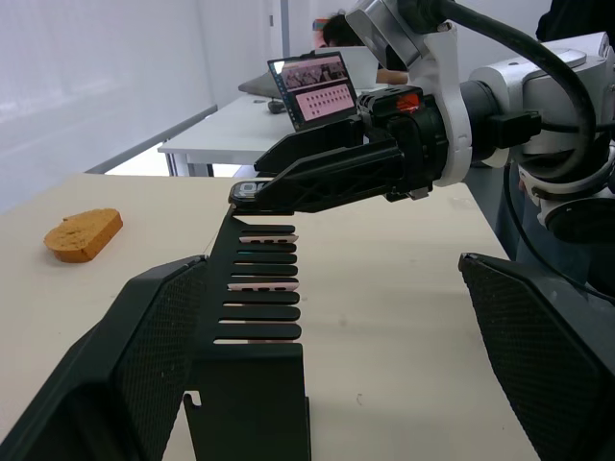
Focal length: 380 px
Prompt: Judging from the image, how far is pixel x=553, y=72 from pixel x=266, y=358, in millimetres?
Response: 178 millimetres.

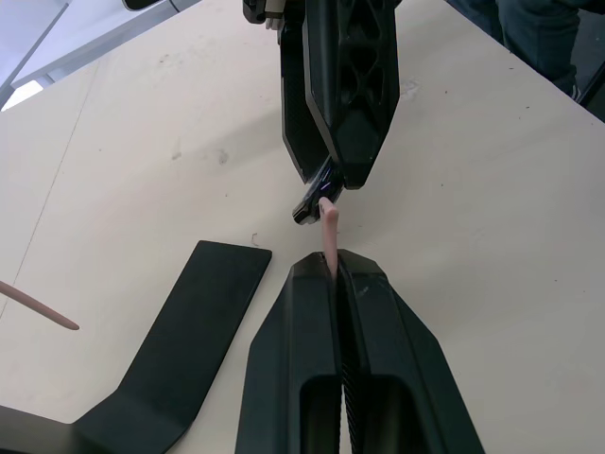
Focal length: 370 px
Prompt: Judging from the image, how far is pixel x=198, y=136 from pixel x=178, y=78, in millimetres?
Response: 150 millimetres.

